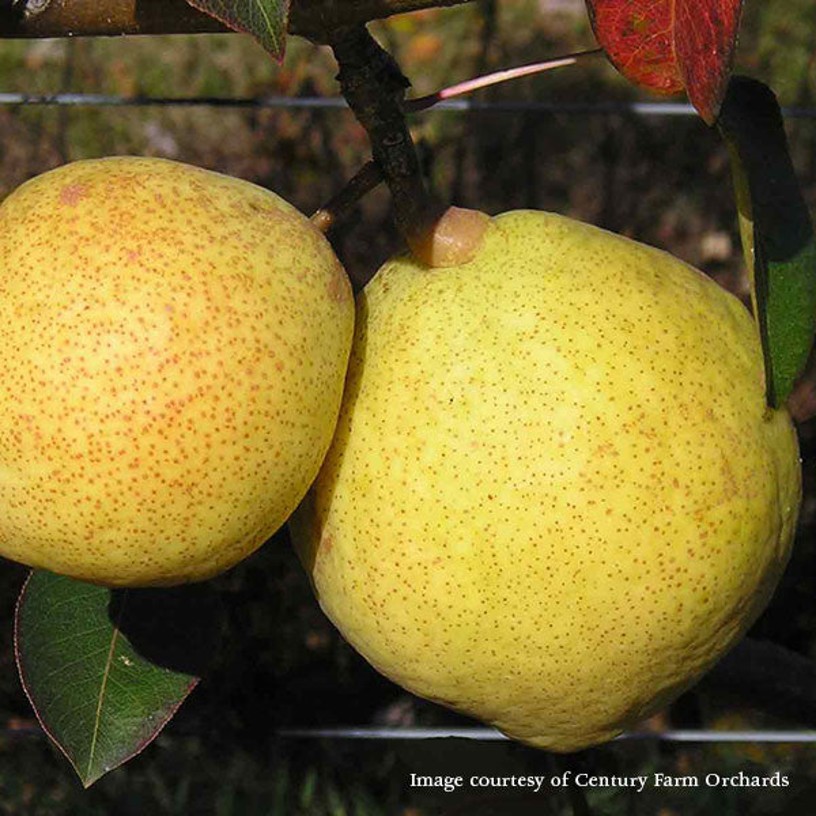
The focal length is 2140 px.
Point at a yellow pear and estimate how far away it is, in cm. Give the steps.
Location: (552, 480)
Edges: (507, 733), (593, 227)
Span in pixels = √((593 − 507)² + (733 − 227)²) = 513 px
Physical span ≈ 7.8 cm
Depth = focal length × physical span ÷ span in pixels = 2140 × 7.8 ÷ 513 = 32.5 cm
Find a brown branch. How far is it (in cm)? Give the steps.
Location: (385, 127)
Edges: (350, 29), (426, 235)
Span in pixels = √((426 − 350)² + (235 − 29)²) = 220 px
Physical span ≈ 3.3 cm
Depth = focal length × physical span ÷ span in pixels = 2140 × 3.3 ÷ 220 = 32.1 cm
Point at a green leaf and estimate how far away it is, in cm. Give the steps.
Location: (108, 664)
Edges: (34, 707), (214, 599)
Span in pixels = √((214 − 34)² + (707 − 599)²) = 210 px
Physical span ≈ 3.6 cm
Depth = focal length × physical span ÷ span in pixels = 2140 × 3.6 ÷ 210 = 36.7 cm
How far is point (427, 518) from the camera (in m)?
0.32
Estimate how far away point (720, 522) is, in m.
0.32
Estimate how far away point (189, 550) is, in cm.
30.9
